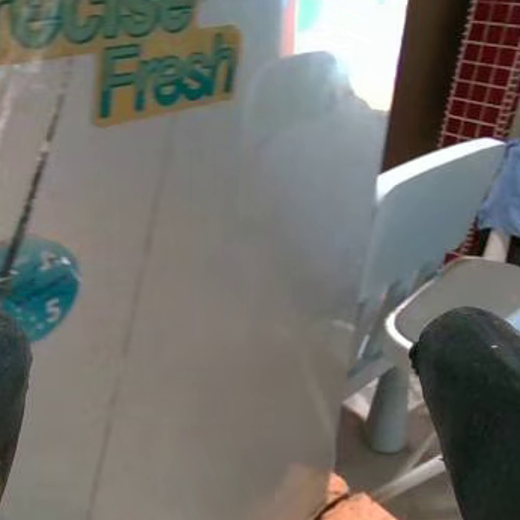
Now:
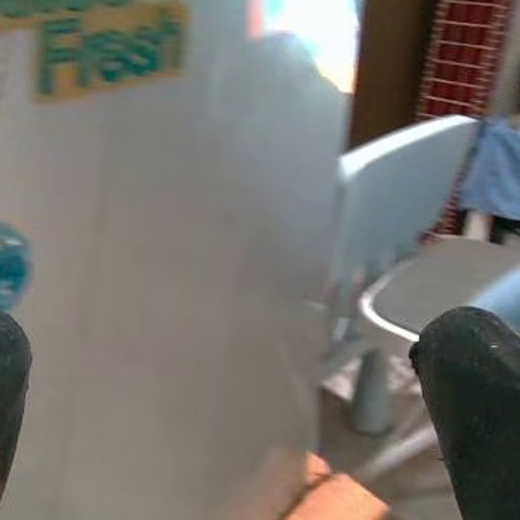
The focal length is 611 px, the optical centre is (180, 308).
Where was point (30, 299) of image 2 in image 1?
[75, 316]
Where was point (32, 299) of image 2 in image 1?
[76, 316]
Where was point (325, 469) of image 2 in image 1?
[344, 488]
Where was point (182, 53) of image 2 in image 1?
[232, 77]
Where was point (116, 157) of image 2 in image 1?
[165, 178]
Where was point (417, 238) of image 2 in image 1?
[443, 259]
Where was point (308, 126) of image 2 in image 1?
[346, 149]
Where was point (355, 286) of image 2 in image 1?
[378, 305]
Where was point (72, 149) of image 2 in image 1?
[125, 170]
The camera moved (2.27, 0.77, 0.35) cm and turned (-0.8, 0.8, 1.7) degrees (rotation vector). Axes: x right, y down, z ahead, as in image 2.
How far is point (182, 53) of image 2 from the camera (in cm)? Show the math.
In image 1: (232, 77)
Lens distortion: small
Without the rotation = (232, 77) rotated by (0.8, -0.8, -1.7) degrees = (217, 66)
Parallax in x = 217 - 182 = 35 px
Pixels from centre = 217 - 180 = 37 px
Depth = (focal length × move right - pixels from centre × move ahead) / parallax = (611 × 2.27 - 37 × 0.35) / 35 = (1386.97 - 12.95) / 35 = 1374.02 / 35 = 39.3 cm
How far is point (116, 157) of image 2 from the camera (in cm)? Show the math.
In image 1: (165, 178)
Lens distortion: small
Without the rotation = (165, 178) rotated by (0.8, -0.8, -1.7) degrees = (152, 170)
Parallax in x = 152 - 116 = 36 px
Pixels from centre = 152 - 180 = -28 px
Depth = (focal length × move right - pixels from centre × move ahead) / parallax = (611 × 2.27 - (-28) × 0.35) / 36 = (1386.97 - (-9.8)) / 36 = 1396.77 / 36 = 38.8 cm
